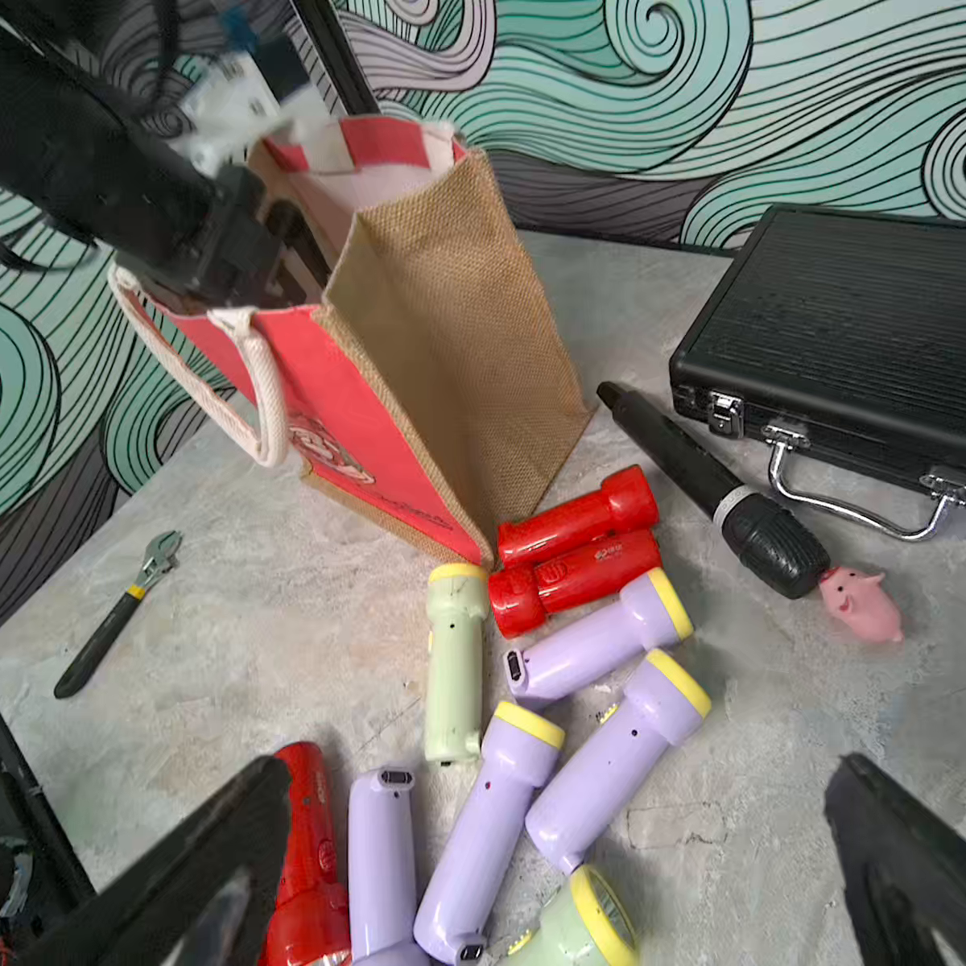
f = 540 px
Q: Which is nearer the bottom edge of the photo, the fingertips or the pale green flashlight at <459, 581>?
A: the fingertips
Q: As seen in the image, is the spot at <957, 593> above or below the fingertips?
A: above
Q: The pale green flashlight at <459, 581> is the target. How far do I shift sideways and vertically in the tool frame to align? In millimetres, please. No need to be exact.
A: left: 66mm and down: 154mm
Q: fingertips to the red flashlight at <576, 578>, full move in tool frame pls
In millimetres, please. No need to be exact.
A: right: 20mm, down: 142mm and forward: 251mm
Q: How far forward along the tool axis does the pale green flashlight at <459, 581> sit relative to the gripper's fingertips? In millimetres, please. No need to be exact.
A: 263mm
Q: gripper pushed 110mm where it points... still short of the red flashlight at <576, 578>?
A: yep
